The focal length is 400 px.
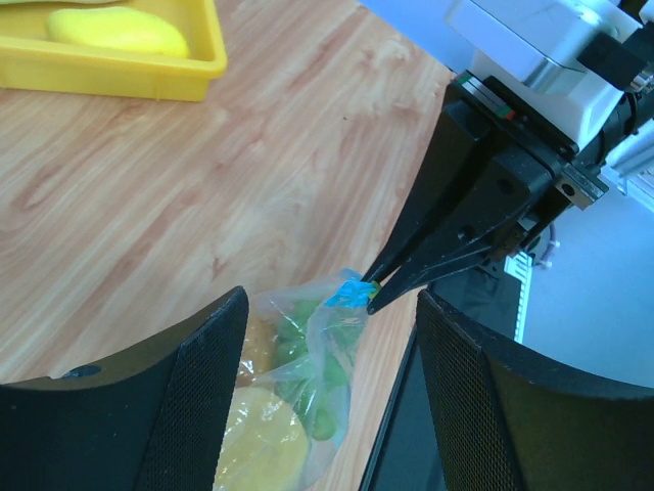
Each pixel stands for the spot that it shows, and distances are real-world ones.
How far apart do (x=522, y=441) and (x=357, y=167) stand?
1.429 ft

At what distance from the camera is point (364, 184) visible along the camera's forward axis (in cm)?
47.5

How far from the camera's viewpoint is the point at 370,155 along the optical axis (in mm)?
498

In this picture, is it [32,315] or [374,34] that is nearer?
[32,315]

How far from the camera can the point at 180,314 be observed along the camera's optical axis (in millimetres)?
334

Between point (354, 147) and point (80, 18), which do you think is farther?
point (354, 147)

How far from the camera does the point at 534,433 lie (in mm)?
62

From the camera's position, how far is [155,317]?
12.80 inches

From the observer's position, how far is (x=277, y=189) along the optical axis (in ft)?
1.387

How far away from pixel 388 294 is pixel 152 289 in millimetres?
214

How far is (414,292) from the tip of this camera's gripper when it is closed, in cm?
30.5

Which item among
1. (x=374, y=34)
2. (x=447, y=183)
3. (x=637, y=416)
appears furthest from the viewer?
(x=374, y=34)

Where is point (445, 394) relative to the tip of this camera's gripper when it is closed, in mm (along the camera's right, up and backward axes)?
(32, -20, 38)

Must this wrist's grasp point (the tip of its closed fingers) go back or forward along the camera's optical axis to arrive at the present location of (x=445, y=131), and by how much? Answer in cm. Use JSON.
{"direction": "forward", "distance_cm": 2.0}

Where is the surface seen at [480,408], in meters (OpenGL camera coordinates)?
(0.032, -0.034, -0.085)

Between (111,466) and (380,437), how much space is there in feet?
1.101

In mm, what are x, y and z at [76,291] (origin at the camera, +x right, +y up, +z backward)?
(-202, -33, -310)

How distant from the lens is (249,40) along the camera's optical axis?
49.6 centimetres

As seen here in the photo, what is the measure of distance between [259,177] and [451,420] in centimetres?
35.3

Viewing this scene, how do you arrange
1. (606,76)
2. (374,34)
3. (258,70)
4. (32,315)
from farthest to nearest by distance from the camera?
1. (374,34)
2. (258,70)
3. (32,315)
4. (606,76)

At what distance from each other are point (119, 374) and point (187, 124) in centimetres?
38.7

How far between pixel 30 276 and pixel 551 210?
1.171ft

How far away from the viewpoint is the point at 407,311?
426 mm

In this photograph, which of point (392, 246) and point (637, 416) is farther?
point (392, 246)

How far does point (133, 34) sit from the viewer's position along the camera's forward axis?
362mm

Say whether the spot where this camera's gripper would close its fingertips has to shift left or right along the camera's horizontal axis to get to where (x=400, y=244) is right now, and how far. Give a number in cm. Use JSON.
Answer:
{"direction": "right", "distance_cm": 3.6}

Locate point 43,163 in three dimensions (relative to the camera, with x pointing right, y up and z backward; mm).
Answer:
(-250, 73, -339)
